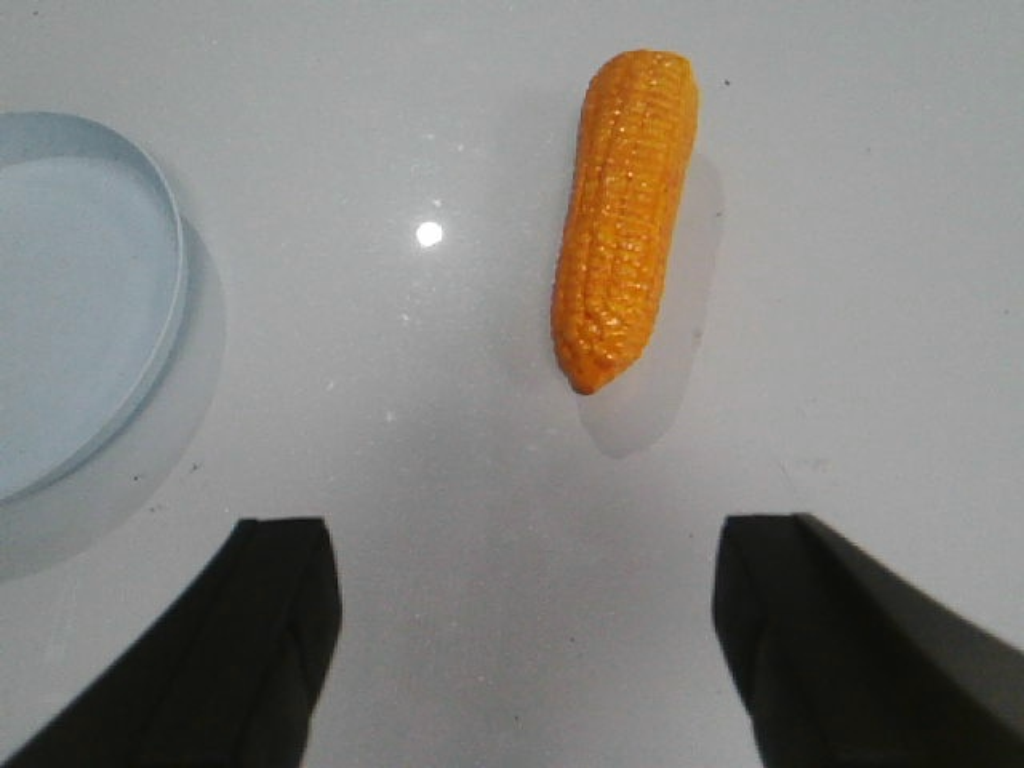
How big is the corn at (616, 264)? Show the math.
Actual size ≈ 13.0 cm
Edge pixels: (596, 391), (650, 50)
Size in pixels = √((650 - 596)² + (391 - 50)²) = 345 px
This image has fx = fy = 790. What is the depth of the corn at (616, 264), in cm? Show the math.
Depth = focal length × actual size / size in pixels = 790 × 13.0 / 345 = 29.8 cm
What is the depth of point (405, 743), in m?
0.26
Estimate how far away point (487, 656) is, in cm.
26.7
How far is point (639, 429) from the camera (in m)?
0.29
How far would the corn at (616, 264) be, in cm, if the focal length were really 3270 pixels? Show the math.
Depth = focal length × actual size / size in pixels = 3270 × 13.0 / 345 = 123.2 cm
